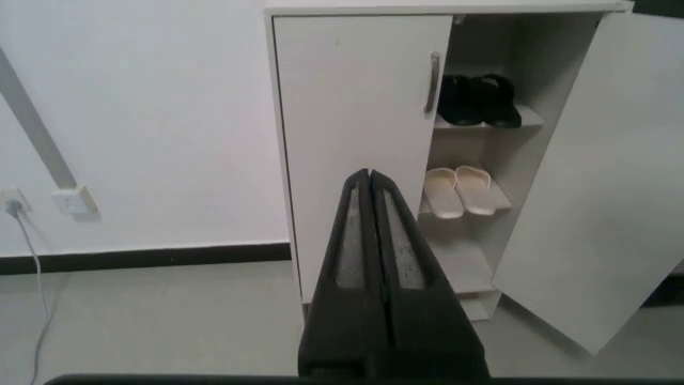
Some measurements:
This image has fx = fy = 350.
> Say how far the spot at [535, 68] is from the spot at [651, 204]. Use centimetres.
About 33 centimetres, straight-line.
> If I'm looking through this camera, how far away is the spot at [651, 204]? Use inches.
The spot at [651, 204] sits about 23 inches away.
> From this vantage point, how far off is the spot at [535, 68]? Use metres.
The camera is 0.72 metres from the spot at [535, 68].
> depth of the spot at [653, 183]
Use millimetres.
Maybe 570 millimetres.
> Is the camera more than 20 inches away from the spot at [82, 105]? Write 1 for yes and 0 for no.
1
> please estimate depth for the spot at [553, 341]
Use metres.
That's 0.97 metres.
